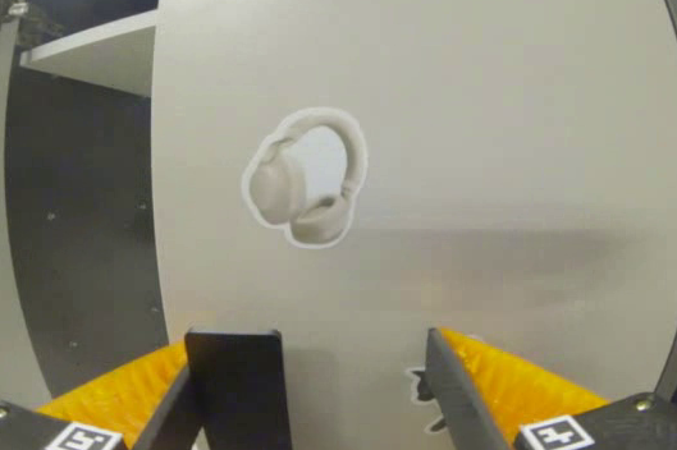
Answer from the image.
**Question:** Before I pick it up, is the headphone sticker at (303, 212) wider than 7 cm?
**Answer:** No.

